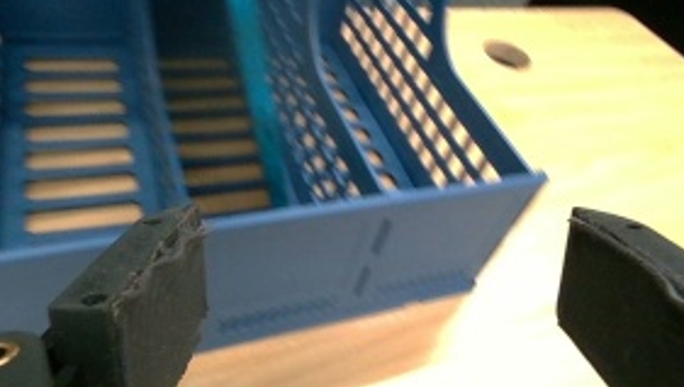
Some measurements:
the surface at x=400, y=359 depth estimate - 11 inches
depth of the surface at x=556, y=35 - 23 inches
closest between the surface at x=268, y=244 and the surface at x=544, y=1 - The surface at x=268, y=244
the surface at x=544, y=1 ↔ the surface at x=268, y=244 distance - 62 inches
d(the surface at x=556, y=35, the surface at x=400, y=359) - 18 inches
